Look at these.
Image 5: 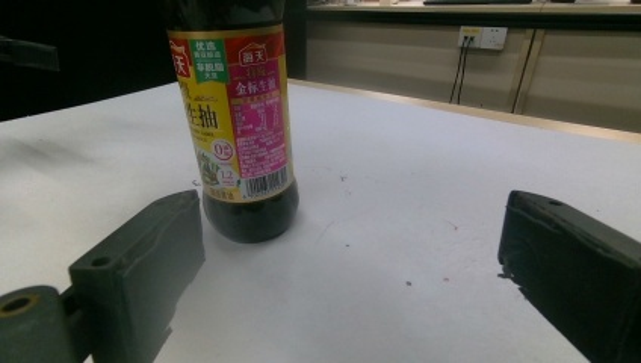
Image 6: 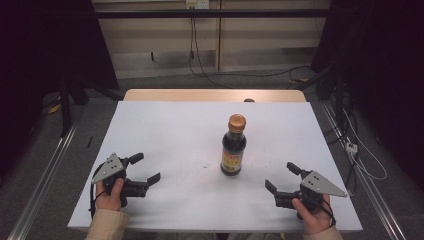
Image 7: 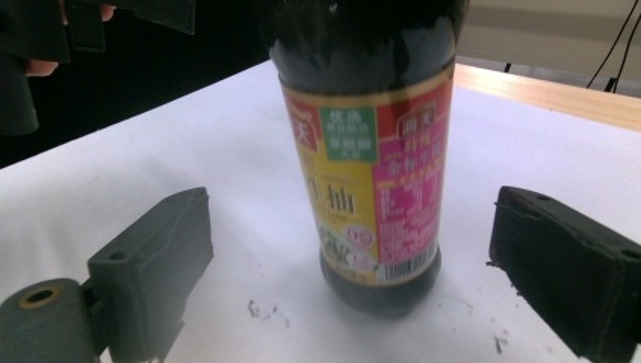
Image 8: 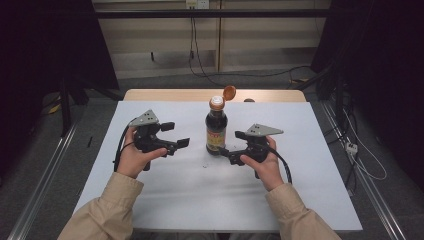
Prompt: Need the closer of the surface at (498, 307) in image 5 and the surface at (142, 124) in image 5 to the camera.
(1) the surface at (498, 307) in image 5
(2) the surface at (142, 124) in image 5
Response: 1

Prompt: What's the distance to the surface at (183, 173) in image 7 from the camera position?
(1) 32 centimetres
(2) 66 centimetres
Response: 1

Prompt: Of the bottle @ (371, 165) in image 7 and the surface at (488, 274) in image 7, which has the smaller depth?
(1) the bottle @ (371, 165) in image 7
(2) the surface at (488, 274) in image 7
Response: 1

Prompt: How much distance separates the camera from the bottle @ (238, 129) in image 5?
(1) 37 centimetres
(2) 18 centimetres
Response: 2

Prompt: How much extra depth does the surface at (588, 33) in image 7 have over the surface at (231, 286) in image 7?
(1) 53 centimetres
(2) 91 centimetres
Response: 2

